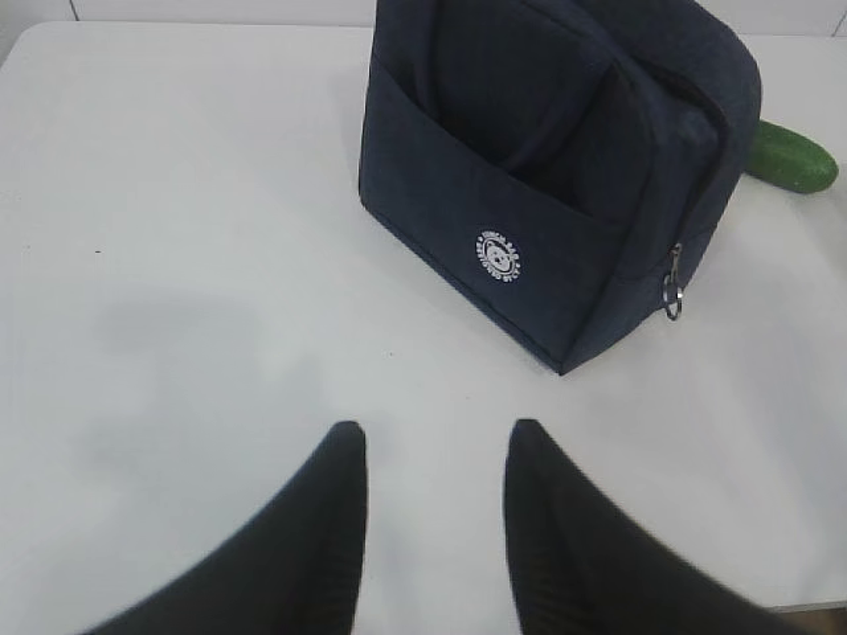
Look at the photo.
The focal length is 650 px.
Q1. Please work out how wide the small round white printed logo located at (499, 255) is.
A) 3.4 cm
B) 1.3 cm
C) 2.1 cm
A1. A

